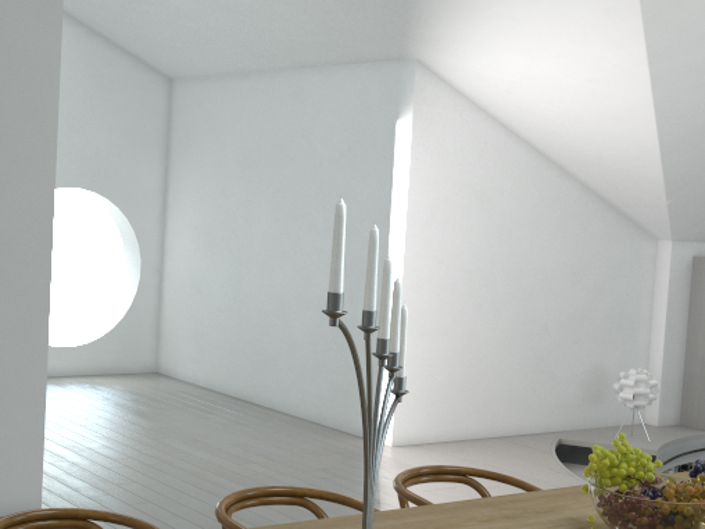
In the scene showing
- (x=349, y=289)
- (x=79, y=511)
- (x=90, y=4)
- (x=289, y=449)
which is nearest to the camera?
(x=79, y=511)

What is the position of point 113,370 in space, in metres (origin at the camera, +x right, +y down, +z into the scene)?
(-2.11, 0.93, 10.74)

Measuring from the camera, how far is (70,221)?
17770mm

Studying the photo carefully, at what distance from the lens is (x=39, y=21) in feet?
19.4

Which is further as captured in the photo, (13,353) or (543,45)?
(543,45)

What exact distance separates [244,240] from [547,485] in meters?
3.50

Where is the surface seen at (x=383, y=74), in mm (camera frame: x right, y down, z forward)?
(212, -1305, 8484)

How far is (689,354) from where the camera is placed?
9.94 metres

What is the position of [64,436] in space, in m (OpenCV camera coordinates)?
(-1.89, 1.13, 7.98)

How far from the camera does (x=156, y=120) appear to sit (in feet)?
35.5

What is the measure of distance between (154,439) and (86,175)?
319 centimetres

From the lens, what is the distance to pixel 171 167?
1086 centimetres

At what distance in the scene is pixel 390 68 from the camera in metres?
8.43

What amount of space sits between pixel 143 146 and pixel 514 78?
4047mm

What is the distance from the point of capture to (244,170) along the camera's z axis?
32.4 ft

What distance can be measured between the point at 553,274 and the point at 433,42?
2210 mm

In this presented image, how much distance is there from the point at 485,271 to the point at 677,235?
187 cm

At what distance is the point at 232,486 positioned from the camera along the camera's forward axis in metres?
6.93

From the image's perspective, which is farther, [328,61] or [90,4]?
[90,4]

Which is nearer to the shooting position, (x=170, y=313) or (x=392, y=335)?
(x=392, y=335)

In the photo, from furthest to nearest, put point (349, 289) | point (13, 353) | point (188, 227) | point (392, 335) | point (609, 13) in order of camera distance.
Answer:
point (188, 227), point (349, 289), point (609, 13), point (13, 353), point (392, 335)

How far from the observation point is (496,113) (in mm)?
8598

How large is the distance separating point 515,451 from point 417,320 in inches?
44.5
